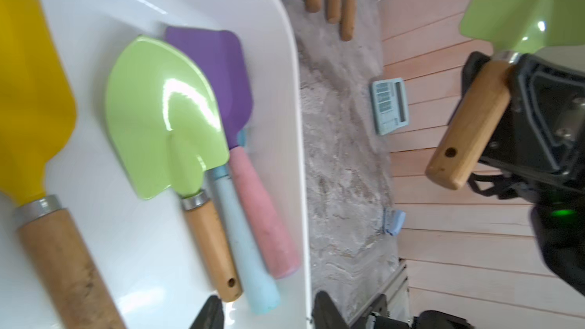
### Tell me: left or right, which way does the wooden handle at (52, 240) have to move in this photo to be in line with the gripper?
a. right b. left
a.

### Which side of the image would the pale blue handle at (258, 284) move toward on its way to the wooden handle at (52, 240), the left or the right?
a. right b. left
b.

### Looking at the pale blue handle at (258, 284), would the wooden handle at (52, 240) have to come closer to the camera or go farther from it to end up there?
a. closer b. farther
b.

